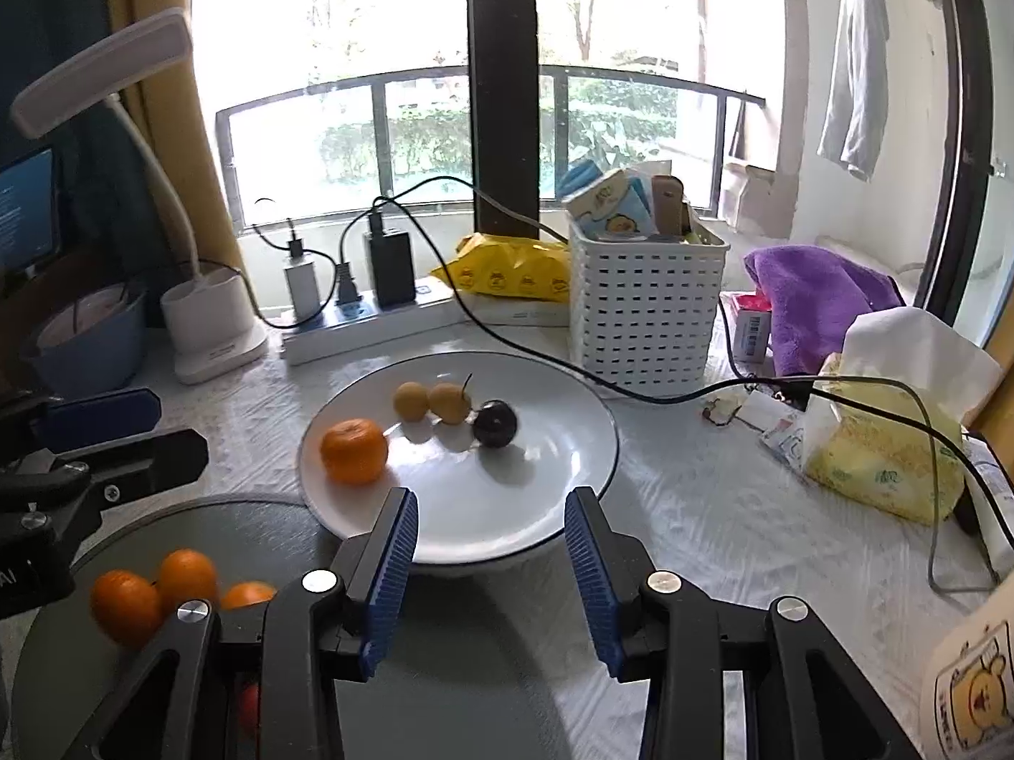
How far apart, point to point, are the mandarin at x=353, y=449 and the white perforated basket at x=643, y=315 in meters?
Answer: ~0.192m.
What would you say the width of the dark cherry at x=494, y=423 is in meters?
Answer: ~0.027m.
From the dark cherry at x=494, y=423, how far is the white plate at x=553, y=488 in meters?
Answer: ~0.052m.
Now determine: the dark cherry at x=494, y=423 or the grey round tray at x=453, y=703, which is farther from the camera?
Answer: The dark cherry.
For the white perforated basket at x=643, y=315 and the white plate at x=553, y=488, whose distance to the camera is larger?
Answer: The white perforated basket.
